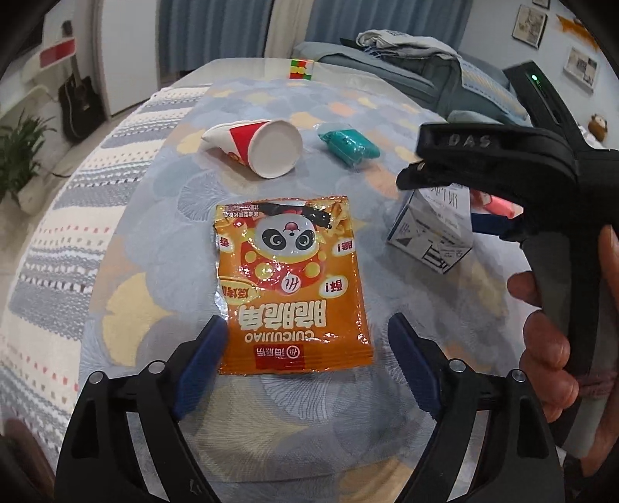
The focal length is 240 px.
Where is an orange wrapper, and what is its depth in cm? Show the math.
Location: (289, 273)
Edges: (220, 289), (360, 282)
Apparent size = √((360 - 220)² + (289 - 282)²) = 140 px
True size ≈ 7.3 cm
Distance = focal length × true size / apparent size = 240 × 7.3 / 140 = 12.5 cm
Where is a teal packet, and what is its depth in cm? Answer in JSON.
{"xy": [342, 140], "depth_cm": 21.5}
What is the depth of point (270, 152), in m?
0.179
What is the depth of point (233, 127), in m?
0.176
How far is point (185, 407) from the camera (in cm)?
6.0
